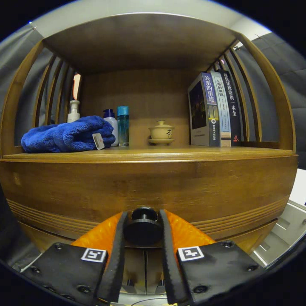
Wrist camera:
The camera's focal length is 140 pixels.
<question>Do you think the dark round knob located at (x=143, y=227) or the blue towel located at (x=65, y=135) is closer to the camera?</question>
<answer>The dark round knob</answer>
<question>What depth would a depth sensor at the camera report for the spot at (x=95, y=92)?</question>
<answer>50.3 cm</answer>
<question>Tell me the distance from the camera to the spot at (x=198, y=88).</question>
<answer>37.6 cm</answer>
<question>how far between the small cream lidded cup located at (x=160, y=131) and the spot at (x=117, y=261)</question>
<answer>40.3 cm</answer>
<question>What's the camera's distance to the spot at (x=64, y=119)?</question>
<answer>38.9 cm</answer>
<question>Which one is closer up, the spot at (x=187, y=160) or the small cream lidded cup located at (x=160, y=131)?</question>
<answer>The spot at (x=187, y=160)</answer>
